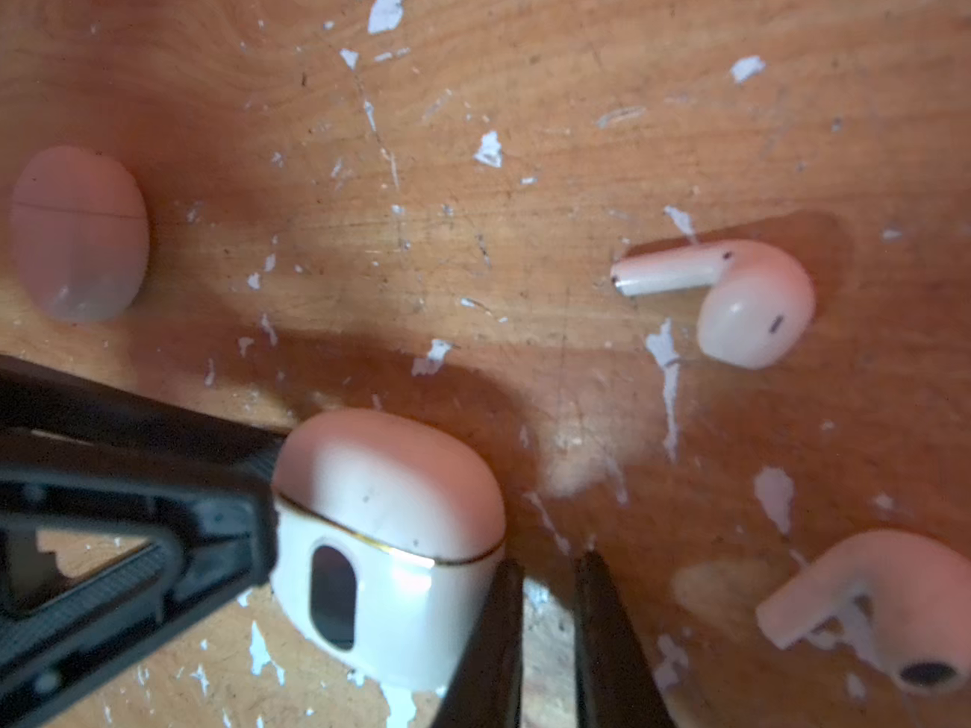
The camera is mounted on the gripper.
Input: How much space is there between your fingertips and the charging case located at (386,494)?
Output: Approx. 1.4 inches.
Input: Check the distance from my fingertips to the small white stemmed earbud located at (889,579).
Output: Approx. 2.2 inches.
